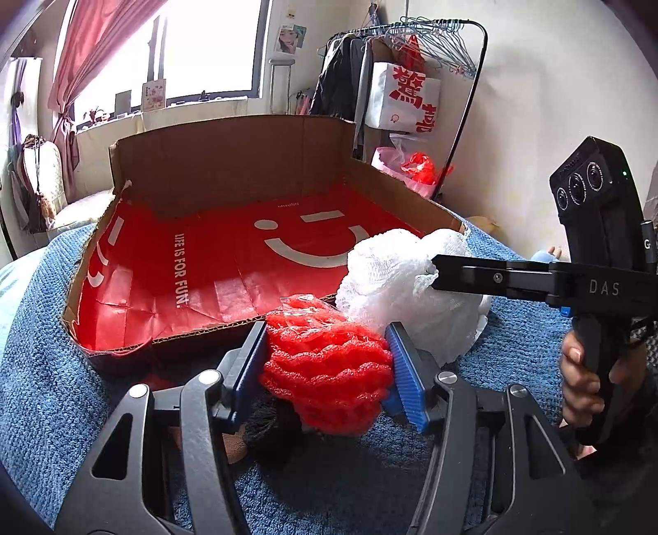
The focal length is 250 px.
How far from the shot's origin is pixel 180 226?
0.988 ft

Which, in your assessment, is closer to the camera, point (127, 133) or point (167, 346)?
point (167, 346)

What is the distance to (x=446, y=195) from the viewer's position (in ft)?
3.674

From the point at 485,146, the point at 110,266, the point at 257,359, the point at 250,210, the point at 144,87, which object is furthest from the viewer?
the point at 144,87

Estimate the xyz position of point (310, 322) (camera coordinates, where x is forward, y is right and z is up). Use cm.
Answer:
(10.0, -0.7, -2.4)

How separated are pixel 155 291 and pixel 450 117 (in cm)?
128.1

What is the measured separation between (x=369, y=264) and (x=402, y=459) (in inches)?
4.74

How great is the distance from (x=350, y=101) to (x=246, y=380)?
1.230 m

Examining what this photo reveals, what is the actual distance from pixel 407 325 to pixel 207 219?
0.305 m

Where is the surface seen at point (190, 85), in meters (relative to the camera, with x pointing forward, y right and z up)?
(1.299, -0.978, 1.275)

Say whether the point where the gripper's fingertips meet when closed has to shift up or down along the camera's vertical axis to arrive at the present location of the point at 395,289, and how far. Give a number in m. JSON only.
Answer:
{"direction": "up", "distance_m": 0.024}

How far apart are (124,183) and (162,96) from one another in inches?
65.50

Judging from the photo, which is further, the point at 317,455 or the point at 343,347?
the point at 317,455

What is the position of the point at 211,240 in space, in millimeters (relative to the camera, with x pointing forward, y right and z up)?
(280, -136, 26)

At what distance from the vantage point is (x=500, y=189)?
2.851 feet

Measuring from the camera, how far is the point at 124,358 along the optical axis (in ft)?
0.362

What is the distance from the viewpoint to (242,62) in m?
1.366

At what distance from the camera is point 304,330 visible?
9.6 centimetres

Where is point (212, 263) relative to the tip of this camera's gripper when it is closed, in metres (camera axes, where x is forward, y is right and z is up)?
(0.115, -0.118, 0.035)

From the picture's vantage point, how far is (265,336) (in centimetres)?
9.6

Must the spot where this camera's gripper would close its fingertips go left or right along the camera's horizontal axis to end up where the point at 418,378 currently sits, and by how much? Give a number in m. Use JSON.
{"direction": "right", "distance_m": 0.029}

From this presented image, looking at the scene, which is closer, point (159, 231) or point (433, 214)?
point (433, 214)

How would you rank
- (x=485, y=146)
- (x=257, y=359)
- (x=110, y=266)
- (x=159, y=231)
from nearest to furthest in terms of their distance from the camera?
(x=257, y=359)
(x=110, y=266)
(x=159, y=231)
(x=485, y=146)

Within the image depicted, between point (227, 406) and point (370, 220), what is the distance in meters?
0.295

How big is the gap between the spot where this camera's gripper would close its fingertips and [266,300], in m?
0.098

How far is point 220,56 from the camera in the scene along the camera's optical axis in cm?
126.9

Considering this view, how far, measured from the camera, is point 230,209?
0.350 m
